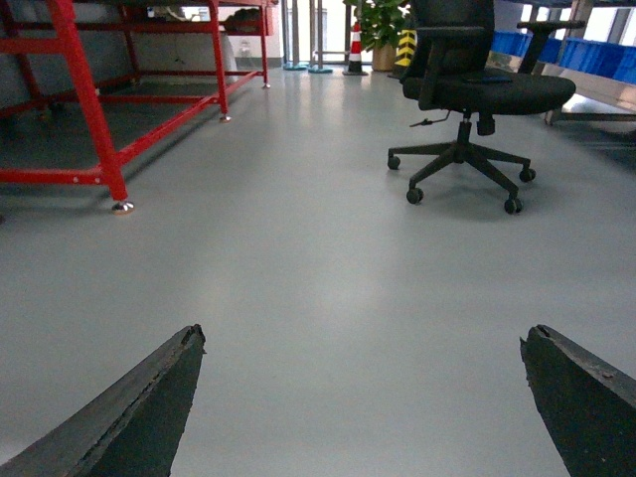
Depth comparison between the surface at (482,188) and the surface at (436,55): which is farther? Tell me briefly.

Farther: the surface at (482,188)

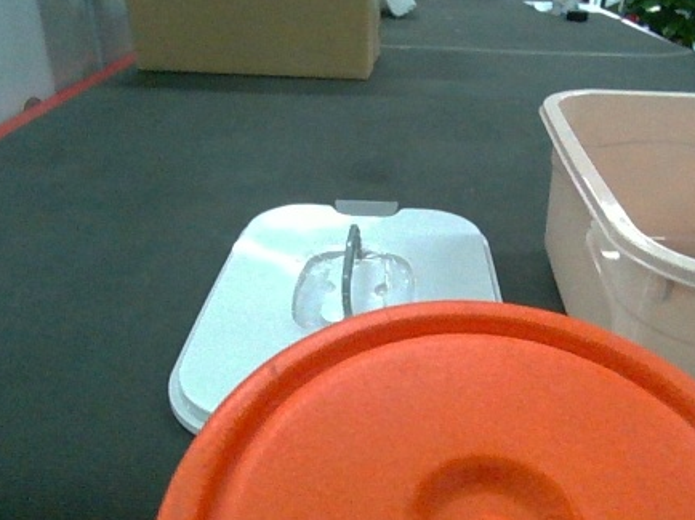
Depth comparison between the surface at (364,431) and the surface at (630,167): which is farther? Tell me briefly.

Farther: the surface at (630,167)

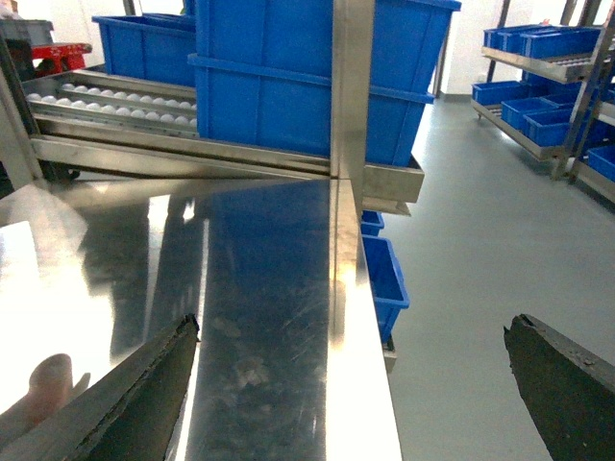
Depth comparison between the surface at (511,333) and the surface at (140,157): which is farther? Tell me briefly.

Farther: the surface at (140,157)

